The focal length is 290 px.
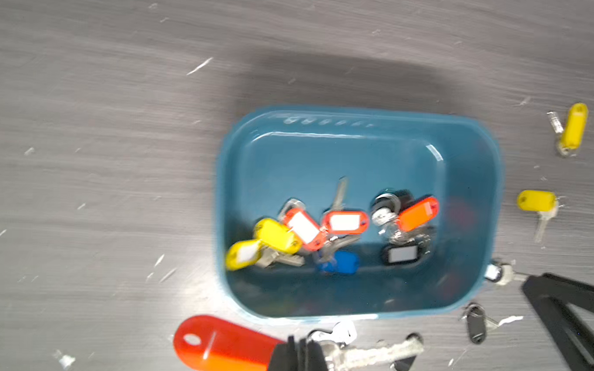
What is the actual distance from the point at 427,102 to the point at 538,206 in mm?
178

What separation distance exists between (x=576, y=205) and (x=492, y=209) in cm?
19.5

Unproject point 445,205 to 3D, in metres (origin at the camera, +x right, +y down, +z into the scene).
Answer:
(0.156, 0.021, 0.314)

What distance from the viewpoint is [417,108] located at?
0.308 m

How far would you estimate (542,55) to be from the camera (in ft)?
1.086

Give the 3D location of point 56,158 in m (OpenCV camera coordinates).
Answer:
(-0.208, -0.021, 0.244)

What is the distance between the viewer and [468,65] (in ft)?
1.032

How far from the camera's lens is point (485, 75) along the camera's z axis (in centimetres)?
32.0

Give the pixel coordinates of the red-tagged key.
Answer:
(222, 357)

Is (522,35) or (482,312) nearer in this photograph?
(522,35)

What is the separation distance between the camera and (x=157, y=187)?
26.4 cm

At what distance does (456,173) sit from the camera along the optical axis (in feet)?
0.978

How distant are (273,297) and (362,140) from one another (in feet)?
0.541

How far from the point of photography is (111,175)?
25.5 centimetres

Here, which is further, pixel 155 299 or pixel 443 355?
pixel 443 355

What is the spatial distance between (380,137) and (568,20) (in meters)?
0.244

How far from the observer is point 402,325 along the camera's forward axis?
13.20 inches

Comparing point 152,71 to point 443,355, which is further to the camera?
point 443,355
